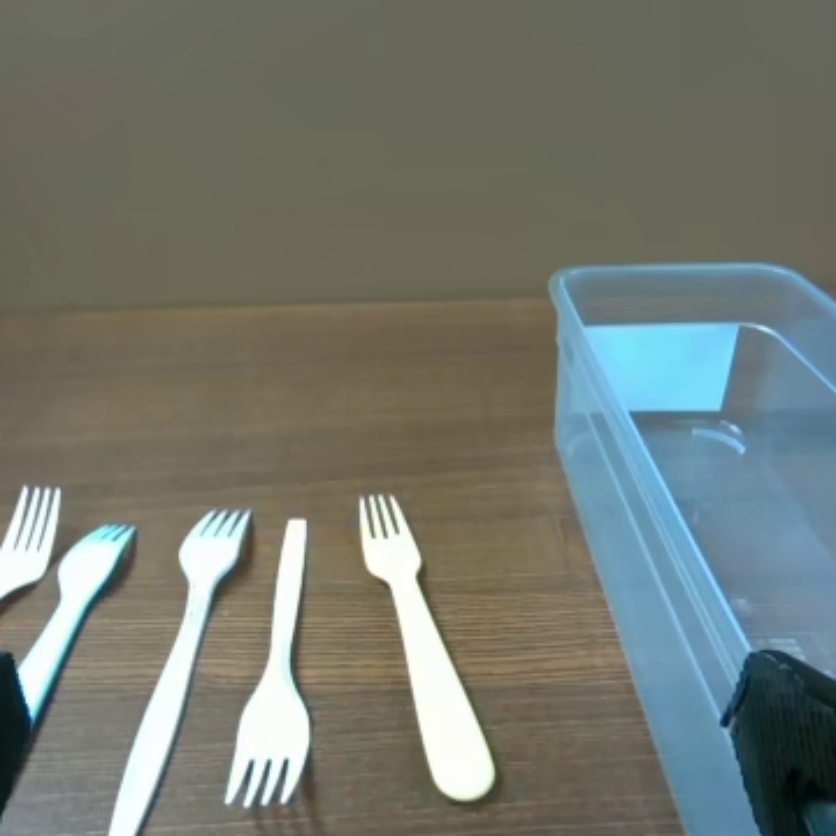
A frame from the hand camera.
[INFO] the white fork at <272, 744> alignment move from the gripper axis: 0.041 metres to the left, then 0.156 metres down
